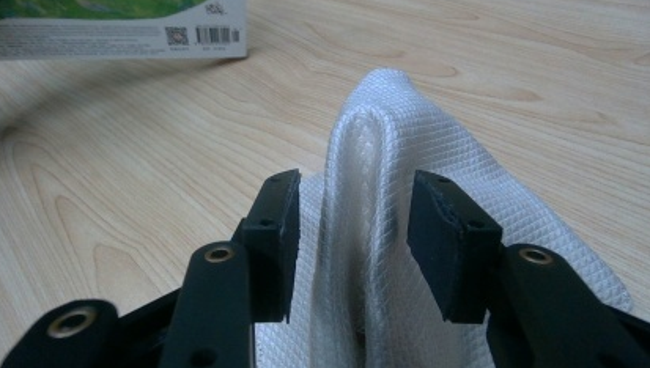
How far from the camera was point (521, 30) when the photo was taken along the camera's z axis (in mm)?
236

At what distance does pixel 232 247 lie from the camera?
0.07 meters

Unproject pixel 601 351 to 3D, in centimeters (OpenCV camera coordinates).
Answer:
(3.9, 2.3, 4.8)

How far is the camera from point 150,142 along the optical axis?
9.25 inches

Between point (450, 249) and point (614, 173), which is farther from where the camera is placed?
point (614, 173)

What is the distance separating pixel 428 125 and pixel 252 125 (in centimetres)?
13.1

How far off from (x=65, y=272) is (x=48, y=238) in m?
0.03

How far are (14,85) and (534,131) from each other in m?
0.43

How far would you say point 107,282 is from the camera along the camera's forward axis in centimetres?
17.6

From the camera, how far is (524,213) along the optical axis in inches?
5.14

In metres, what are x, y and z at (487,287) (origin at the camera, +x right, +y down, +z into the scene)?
(0.035, 0.022, 0.073)

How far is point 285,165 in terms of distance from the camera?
0.20 metres

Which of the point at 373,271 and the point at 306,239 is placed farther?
the point at 306,239

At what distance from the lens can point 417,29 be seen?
25.8cm

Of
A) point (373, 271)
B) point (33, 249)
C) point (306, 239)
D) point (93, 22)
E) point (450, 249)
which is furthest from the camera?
point (93, 22)

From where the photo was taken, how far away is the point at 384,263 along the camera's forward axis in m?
0.10

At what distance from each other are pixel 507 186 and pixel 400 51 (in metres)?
0.14
